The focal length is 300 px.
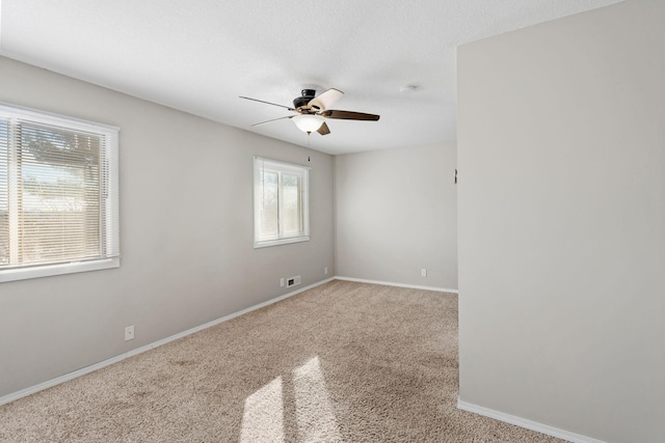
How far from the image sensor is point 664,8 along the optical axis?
5.01 feet

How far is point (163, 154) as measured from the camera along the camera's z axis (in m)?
3.14

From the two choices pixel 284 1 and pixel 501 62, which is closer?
pixel 284 1

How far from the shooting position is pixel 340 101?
10.2 feet

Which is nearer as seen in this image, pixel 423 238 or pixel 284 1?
pixel 284 1

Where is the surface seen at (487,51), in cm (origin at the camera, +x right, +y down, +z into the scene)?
(101, -111, 197)

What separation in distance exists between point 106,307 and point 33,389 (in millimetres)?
692

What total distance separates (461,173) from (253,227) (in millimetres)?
2980

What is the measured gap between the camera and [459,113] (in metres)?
2.04

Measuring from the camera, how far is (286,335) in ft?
11.0

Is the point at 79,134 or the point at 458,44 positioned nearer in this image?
the point at 458,44

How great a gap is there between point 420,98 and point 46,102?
3196 millimetres

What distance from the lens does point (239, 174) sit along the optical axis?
4035 mm

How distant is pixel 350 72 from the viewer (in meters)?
2.45

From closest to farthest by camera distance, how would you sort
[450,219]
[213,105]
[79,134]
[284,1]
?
[284,1]
[79,134]
[213,105]
[450,219]

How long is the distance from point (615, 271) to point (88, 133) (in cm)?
387

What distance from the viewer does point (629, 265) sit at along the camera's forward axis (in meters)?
1.62

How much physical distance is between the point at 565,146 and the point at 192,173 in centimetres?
340

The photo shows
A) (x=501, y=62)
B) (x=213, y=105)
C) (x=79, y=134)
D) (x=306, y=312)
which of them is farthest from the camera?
(x=306, y=312)

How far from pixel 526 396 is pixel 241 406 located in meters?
1.87

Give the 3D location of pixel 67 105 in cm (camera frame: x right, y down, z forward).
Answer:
(-216, -95, 246)

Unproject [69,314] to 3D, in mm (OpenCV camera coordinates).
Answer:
(-2149, 763, 2465)

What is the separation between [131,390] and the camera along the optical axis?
7.55ft
